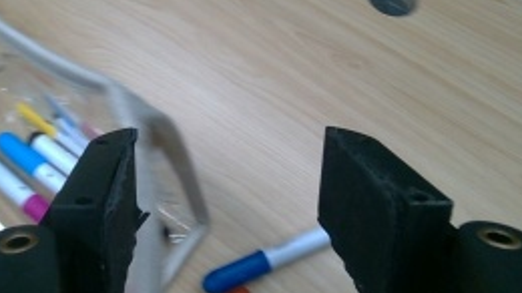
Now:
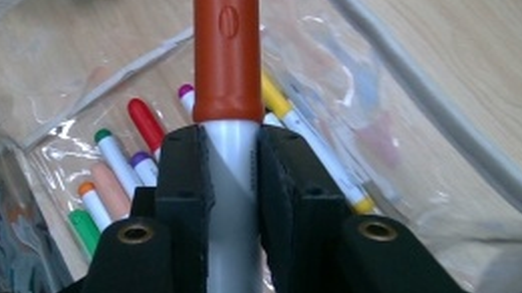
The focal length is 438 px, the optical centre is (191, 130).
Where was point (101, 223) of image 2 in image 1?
out of view
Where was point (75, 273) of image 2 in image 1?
out of view
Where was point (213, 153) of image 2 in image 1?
moved
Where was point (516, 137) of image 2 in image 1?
[264, 101]
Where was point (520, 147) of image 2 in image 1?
[269, 108]
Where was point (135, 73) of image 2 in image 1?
out of view
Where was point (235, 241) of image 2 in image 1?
moved
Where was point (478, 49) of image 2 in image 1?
[219, 40]
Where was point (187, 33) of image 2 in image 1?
out of view
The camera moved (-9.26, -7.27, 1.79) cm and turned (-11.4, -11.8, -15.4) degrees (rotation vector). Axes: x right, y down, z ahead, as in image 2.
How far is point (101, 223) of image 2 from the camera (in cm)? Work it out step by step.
Same point in image 1: out of view, so can't triangulate
Estimated depth ≈ 31.3 cm
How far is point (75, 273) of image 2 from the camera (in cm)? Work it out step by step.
Same point in image 1: out of view, so can't triangulate
Estimated depth ≈ 31.5 cm
